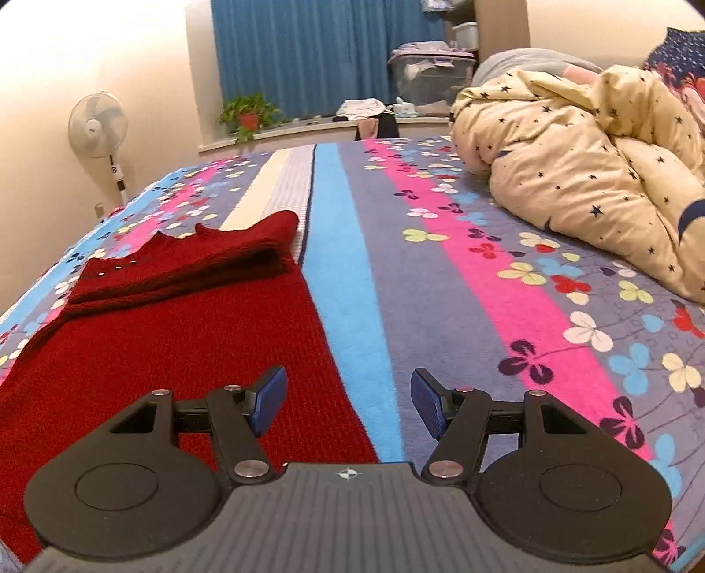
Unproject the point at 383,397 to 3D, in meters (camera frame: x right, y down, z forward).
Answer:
(0.032, 0.091, 0.284)

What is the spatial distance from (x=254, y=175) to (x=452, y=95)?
1.575 m

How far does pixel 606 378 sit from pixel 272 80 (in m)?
2.761

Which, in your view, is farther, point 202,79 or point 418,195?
point 202,79

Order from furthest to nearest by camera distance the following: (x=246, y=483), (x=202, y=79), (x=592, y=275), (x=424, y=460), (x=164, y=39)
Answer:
(x=202, y=79)
(x=164, y=39)
(x=592, y=275)
(x=424, y=460)
(x=246, y=483)

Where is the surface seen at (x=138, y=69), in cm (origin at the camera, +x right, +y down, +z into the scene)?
(-137.0, -147.1, 145.7)

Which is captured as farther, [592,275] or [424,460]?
[592,275]

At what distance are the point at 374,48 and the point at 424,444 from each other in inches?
107.65

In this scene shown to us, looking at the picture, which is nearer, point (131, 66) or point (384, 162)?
point (384, 162)

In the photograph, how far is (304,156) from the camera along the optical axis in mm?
1282

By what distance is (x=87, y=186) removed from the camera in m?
1.597

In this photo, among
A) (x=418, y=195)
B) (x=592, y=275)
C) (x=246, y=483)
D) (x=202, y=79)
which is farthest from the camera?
(x=202, y=79)

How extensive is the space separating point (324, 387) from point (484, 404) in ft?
0.705

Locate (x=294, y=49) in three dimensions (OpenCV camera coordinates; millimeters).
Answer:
(-420, -1912, 2041)

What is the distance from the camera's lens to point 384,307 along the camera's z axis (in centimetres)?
39.4

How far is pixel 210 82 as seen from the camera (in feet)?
6.337

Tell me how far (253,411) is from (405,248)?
469mm

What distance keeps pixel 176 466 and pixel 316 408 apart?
220mm

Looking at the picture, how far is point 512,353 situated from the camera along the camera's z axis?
1.018 feet

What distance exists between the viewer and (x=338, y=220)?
649 mm

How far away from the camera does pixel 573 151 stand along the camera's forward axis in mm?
460

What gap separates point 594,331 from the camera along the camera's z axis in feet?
1.050

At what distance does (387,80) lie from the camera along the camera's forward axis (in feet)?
7.234
